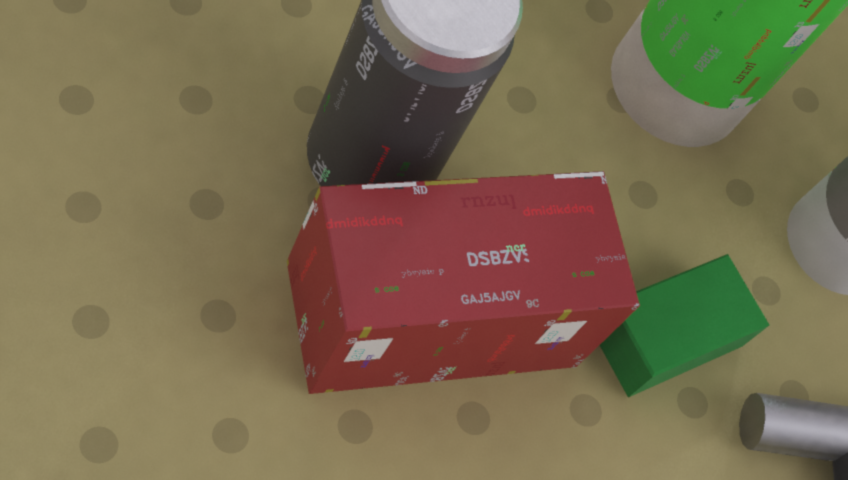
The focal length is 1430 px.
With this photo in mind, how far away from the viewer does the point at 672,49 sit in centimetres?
69.5

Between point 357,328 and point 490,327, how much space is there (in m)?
0.061

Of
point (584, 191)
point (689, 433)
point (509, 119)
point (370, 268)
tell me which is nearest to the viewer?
point (370, 268)

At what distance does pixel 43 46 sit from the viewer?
2.206 ft

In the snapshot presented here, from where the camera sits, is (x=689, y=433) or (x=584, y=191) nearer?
(x=584, y=191)

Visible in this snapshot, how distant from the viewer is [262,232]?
66.1 centimetres

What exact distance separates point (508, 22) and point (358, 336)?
0.456 ft

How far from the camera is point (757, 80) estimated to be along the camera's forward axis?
2.266 feet

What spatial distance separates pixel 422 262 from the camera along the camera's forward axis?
23.15 inches

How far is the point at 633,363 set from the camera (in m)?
0.659

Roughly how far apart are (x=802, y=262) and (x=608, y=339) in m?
0.127

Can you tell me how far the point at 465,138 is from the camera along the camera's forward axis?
71.3cm

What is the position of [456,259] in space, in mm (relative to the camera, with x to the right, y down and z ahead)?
(13, 8, 593)

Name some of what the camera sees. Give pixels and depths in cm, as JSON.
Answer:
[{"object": "box", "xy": [456, 279], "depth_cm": 58.9}]

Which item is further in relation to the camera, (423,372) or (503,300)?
(423,372)

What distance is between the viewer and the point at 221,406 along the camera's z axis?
2.037 feet

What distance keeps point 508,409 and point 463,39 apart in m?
0.185

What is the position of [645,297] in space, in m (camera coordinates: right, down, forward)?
(0.103, 0.027, 0.664)
